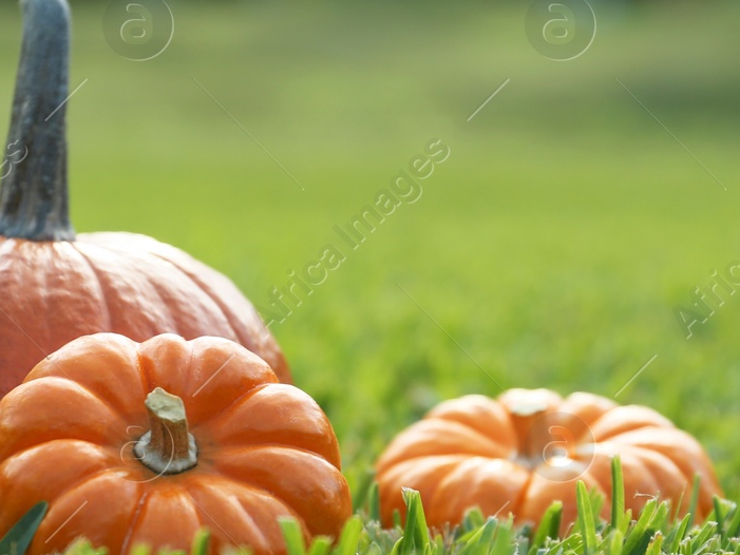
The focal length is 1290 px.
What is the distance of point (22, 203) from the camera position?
2.66 m

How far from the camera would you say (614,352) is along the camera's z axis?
14.9 feet

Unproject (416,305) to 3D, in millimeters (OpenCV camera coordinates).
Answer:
(195, 117, 5456)

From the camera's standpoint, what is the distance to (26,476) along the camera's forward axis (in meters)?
2.05

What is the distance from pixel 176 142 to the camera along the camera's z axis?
16.8 m

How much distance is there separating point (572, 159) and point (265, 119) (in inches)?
214

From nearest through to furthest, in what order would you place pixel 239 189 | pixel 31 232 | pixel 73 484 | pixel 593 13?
pixel 73 484, pixel 31 232, pixel 239 189, pixel 593 13

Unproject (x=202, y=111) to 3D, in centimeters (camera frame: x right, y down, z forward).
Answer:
(-264, -262, 2018)

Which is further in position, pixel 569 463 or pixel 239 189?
pixel 239 189

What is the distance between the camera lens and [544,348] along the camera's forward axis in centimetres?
469

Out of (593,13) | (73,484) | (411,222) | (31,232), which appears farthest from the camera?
(593,13)

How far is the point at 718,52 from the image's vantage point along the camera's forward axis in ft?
78.2

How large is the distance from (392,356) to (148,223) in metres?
4.20

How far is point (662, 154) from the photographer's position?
17991mm

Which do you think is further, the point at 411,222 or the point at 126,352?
the point at 411,222

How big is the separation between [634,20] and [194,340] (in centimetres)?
2753

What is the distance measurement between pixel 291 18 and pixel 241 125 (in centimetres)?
957

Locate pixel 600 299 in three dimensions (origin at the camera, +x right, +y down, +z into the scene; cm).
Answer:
(103, 9, 578)

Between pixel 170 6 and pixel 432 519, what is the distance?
2982cm

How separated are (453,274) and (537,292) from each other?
715 millimetres

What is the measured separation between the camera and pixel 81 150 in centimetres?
1544

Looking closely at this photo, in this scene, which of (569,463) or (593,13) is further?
(593,13)

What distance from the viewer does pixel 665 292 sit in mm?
6111
